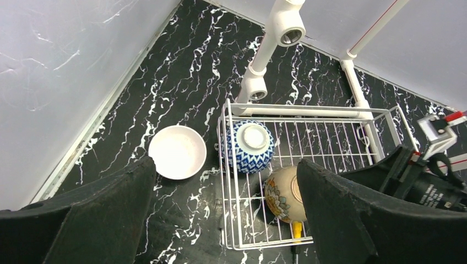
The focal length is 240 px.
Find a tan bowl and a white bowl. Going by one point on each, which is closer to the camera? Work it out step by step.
Tan bowl: at (284, 202), depth ≈ 43.0 cm
White bowl: at (177, 146), depth ≈ 50.5 cm
Depths: 43.0 < 50.5
Answer: tan bowl
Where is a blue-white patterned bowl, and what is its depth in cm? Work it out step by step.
Pixel: (253, 142)
Opposite edges: (249, 120), (252, 173)
Apparent size = √((252 - 249)² + (173 - 120)²) = 53 px
Physical size ≈ 10.5 cm
Distance from the camera = focal length · physical size / apparent size = 240 · 10.5 / 53 = 47.5 cm
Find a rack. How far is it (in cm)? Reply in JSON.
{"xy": [328, 140], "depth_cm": 61.4}
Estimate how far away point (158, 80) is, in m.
0.576
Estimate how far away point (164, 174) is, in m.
0.445
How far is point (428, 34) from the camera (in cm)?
61.7
